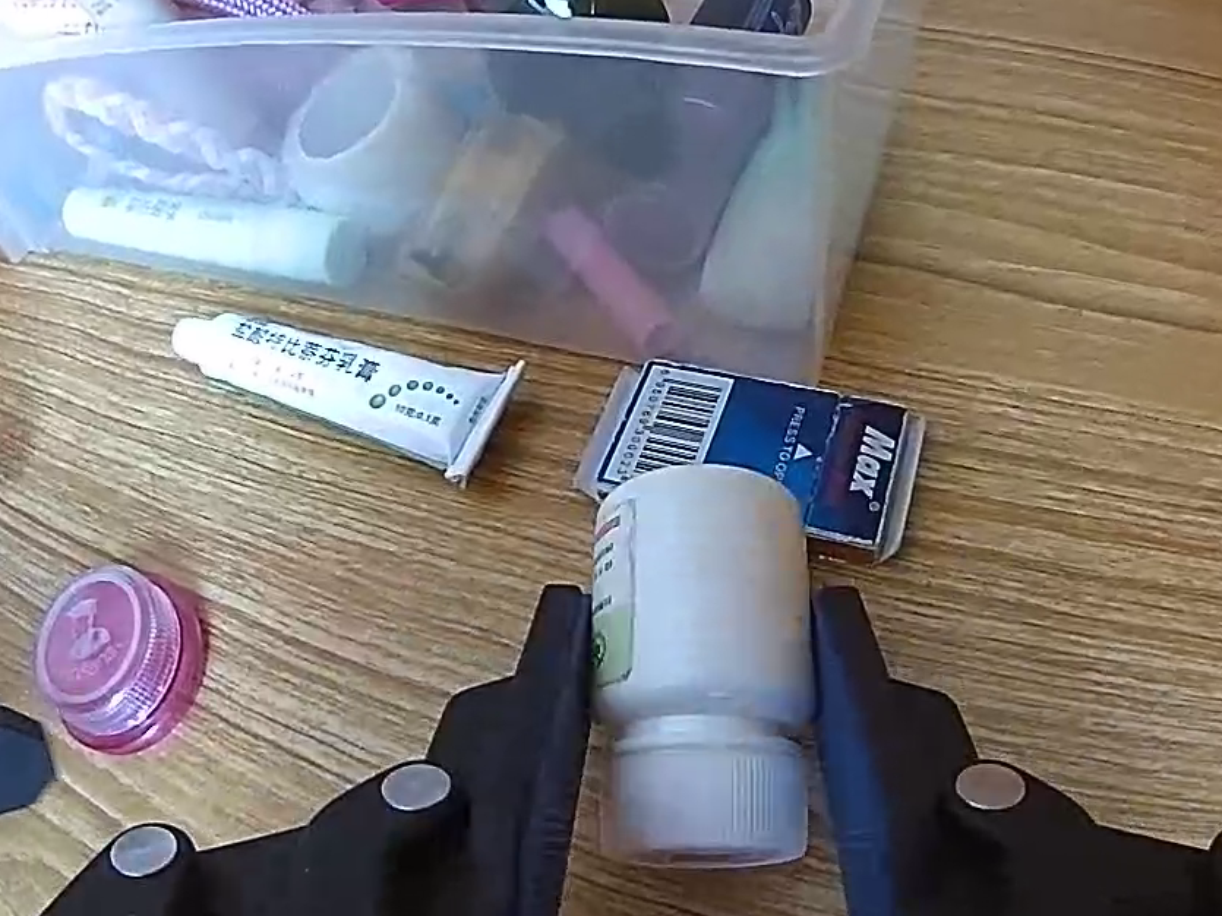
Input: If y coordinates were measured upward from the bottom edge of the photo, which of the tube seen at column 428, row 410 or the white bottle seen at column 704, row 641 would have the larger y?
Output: The tube
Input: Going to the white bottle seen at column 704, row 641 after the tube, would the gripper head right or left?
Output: Right
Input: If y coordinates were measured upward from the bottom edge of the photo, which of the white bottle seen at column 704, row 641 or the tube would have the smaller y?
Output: The white bottle
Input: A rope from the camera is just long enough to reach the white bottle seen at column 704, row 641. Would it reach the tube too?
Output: No
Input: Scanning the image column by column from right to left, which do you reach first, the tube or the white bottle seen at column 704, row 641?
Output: The white bottle
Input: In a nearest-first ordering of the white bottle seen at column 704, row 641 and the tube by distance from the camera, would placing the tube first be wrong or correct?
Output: Wrong
